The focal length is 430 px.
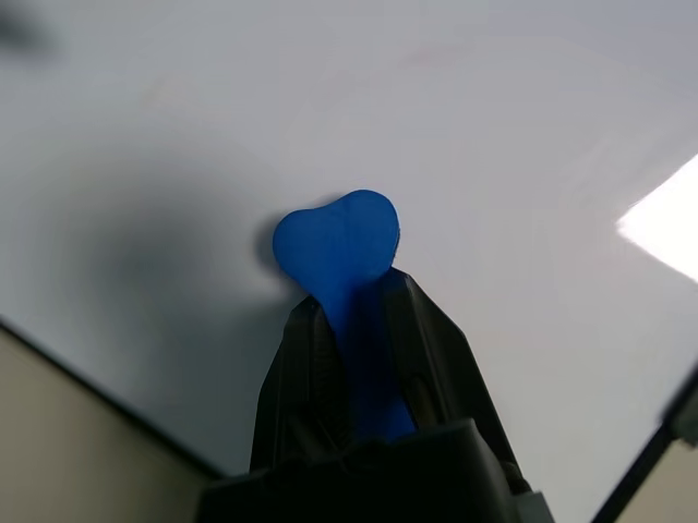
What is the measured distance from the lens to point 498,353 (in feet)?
0.483

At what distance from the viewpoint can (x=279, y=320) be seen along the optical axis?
0.152 m

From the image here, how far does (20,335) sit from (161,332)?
2.16 inches

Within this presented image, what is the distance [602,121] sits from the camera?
0.134m

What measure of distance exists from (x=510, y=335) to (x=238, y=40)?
13.4 cm

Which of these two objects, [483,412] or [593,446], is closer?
[483,412]

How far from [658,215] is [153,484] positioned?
0.204m

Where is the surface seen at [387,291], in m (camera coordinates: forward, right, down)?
(0.112, 0.012, 0.008)

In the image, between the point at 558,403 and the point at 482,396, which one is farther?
the point at 558,403

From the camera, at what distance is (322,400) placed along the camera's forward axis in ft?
0.311

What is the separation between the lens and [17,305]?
0.158 metres

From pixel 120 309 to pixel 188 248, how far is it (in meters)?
0.035

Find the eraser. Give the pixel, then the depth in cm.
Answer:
[337, 244], 12.8 cm

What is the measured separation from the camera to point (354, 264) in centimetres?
12.8

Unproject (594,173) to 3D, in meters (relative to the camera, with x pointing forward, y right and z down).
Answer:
(0.136, 0.081, -0.028)

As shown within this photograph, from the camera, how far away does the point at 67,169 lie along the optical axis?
0.150 metres

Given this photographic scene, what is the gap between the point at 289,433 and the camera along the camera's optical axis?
8.5cm
